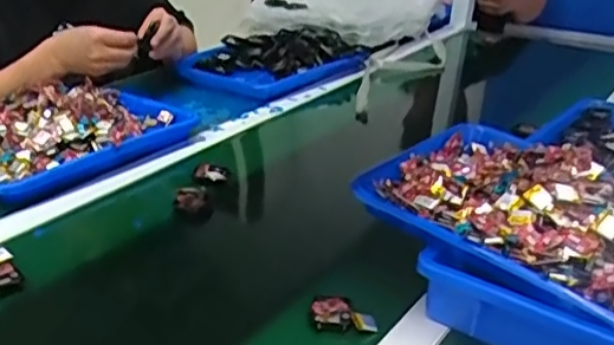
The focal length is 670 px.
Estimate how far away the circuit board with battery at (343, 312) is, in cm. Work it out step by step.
Opposite edges: (309, 314), (374, 319)
True size ≈ 5.8 cm
Size in pixels = √((374 − 309)² + (319 − 314)²) = 65 px
Distance from the camera = focal length × true size / size in pixels = 670 × 5.8 / 65 = 59.8 cm
